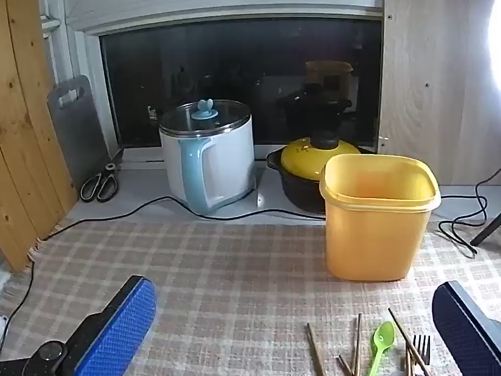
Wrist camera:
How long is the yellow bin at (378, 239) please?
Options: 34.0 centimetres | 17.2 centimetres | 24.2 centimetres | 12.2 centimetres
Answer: 17.2 centimetres
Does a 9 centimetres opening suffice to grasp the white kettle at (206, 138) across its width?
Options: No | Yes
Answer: No
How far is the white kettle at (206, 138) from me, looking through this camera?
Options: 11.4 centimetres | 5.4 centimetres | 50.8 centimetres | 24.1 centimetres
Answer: 50.8 centimetres
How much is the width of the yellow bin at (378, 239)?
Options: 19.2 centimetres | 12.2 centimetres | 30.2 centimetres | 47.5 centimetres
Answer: 12.2 centimetres
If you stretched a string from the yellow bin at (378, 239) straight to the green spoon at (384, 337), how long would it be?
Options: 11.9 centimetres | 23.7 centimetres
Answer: 11.9 centimetres
